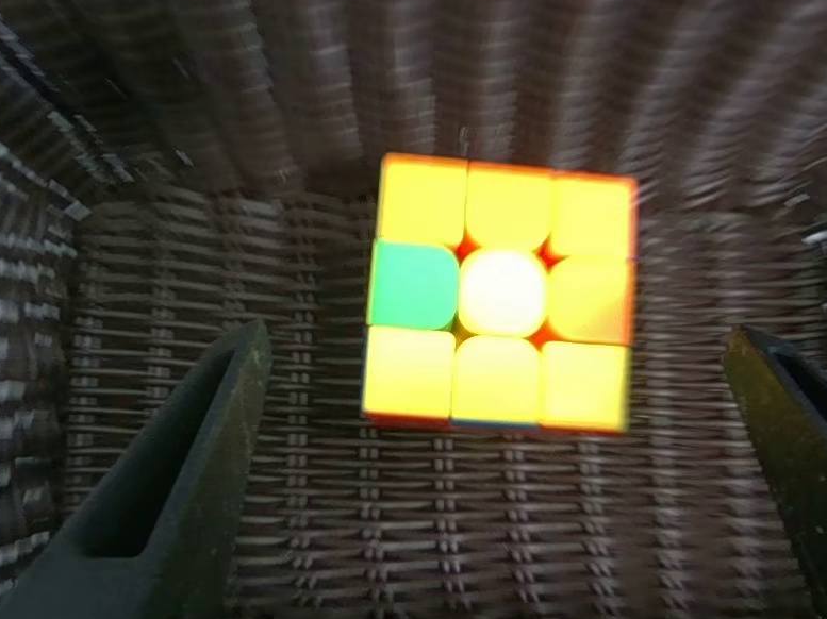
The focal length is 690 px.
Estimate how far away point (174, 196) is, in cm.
20.5
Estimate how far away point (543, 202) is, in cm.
14.4
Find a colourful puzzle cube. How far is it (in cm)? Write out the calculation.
Position in the image: (502, 273)
Edge pixels: (370, 287), (632, 301)
Size in the image = √((632 − 370)² + (301 − 287)²) = 262 px
Physical size ≈ 5.4 cm
Distance = focal length × physical size ÷ size in the image = 690 × 5.4 ÷ 262 = 14.2 cm
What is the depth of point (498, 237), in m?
0.14
